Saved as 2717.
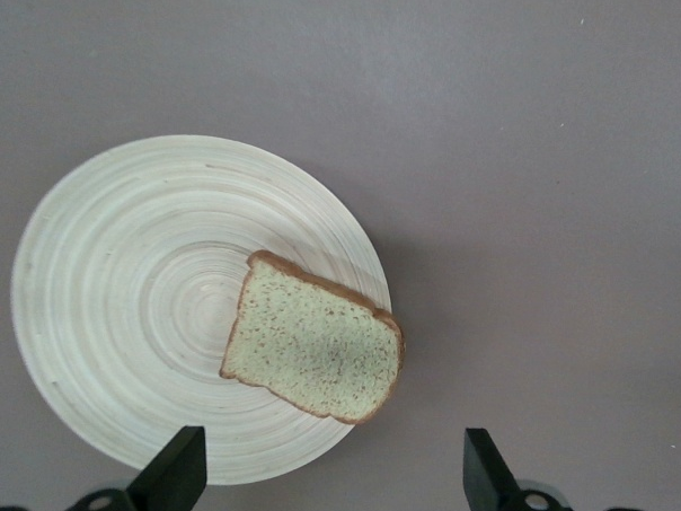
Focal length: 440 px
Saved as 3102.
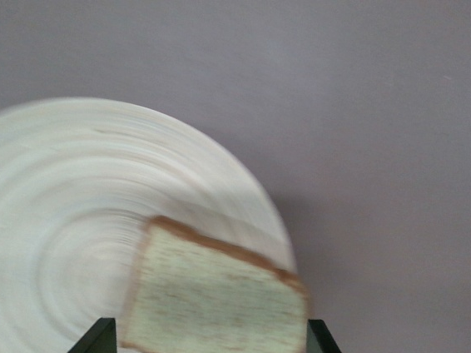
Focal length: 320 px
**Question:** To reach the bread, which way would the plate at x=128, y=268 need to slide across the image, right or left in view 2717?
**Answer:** Right

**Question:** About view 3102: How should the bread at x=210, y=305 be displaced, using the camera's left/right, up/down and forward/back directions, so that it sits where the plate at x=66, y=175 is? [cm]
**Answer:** Left by 11.0 cm, then up by 9.9 cm, then back by 0.0 cm

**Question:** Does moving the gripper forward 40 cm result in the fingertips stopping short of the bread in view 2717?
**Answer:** No

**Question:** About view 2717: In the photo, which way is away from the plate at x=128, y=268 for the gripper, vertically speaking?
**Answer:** Down

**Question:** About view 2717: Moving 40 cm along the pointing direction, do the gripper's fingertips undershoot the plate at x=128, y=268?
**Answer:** No

